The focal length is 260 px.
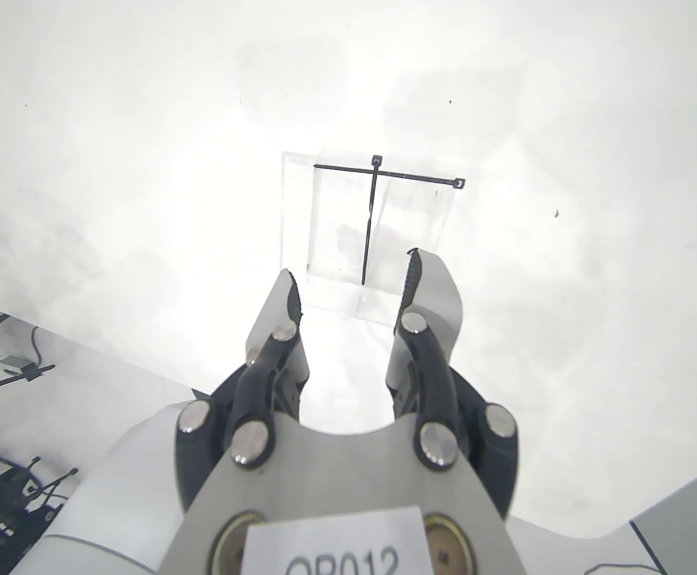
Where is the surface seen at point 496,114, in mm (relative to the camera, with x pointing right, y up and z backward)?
(81, 89, -138)

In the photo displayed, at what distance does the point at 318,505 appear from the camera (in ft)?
0.162

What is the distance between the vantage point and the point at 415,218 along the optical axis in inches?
6.60

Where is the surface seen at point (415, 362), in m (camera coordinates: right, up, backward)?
(0.019, -0.027, -0.074)

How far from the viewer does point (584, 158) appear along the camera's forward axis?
5.39 inches

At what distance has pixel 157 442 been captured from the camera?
415 mm

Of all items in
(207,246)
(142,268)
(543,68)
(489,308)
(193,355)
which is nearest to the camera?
(543,68)

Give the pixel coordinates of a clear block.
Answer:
[326, 229]

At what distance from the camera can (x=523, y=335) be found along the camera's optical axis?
0.181m

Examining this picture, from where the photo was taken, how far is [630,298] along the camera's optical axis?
0.158 meters

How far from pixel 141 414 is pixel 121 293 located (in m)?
2.202

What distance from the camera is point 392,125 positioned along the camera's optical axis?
0.493 ft

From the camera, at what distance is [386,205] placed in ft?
0.553

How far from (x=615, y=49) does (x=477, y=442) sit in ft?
0.614

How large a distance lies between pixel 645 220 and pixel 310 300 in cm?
22.1

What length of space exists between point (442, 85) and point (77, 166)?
305mm

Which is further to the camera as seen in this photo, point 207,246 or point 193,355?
point 193,355

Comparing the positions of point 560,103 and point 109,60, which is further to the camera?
point 109,60
